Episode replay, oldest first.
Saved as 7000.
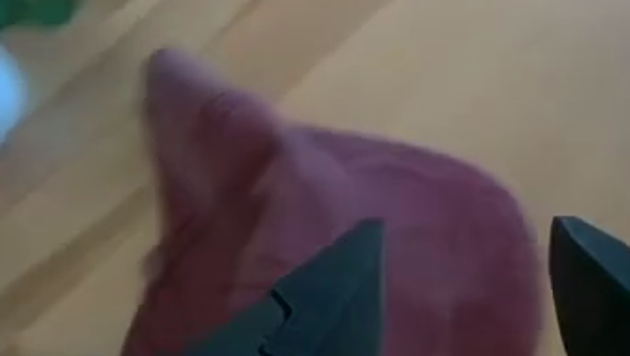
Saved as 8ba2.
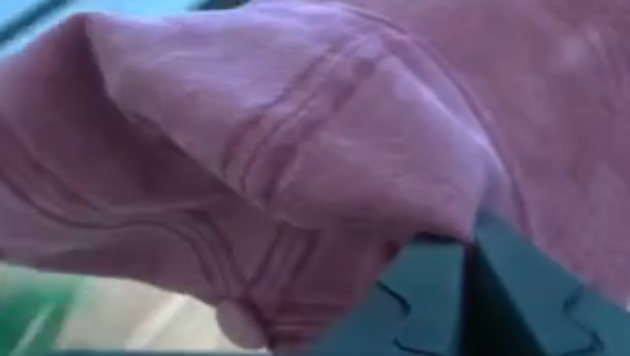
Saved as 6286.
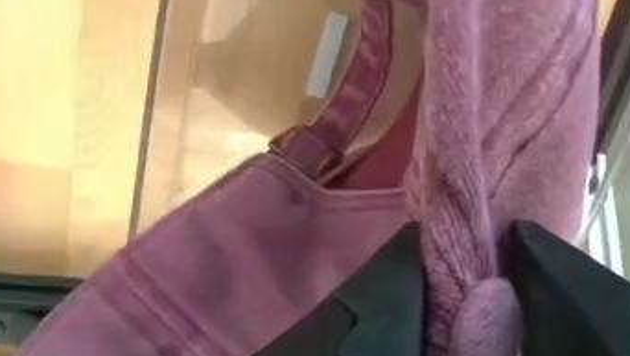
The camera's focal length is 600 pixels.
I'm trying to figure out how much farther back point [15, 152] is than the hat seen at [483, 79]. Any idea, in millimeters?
~165 mm.

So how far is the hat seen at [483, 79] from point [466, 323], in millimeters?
~41 mm.

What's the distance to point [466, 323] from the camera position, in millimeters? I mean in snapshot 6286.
~89 mm.

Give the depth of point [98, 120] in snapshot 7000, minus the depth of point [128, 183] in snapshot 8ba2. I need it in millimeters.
171 mm.

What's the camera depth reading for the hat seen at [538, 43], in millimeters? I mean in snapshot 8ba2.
~130 mm.

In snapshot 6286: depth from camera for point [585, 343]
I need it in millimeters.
~63 mm.

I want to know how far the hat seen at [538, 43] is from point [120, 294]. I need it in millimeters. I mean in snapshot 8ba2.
~319 mm.

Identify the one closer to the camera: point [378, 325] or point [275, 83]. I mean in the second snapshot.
Point [378, 325].

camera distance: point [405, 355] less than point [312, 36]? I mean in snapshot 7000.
Yes.

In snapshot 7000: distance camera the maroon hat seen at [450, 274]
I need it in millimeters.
~249 mm.

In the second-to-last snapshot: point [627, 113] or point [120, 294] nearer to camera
Point [627, 113].

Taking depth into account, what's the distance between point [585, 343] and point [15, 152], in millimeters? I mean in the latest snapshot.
~256 mm.

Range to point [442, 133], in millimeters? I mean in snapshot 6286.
~95 mm.

